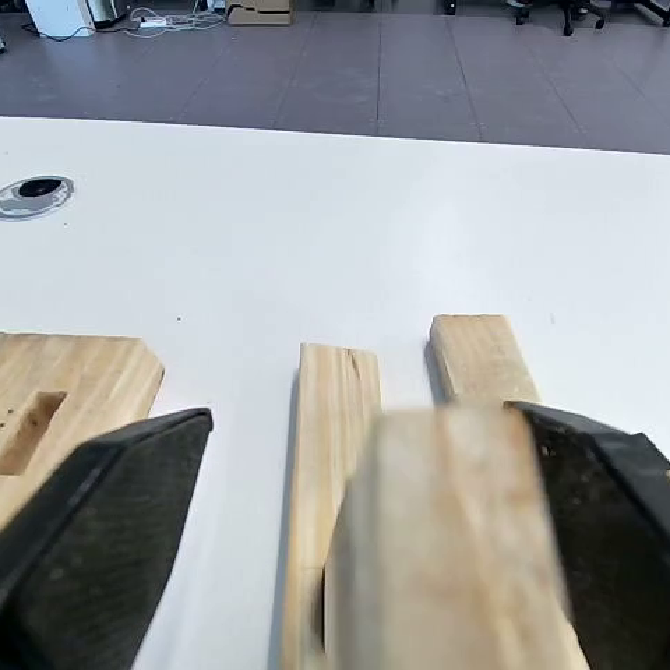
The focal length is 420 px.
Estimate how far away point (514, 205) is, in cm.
30.3
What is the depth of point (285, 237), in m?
0.277
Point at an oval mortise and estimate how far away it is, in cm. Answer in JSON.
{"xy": [11, 461], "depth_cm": 15.4}
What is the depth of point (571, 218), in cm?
29.6
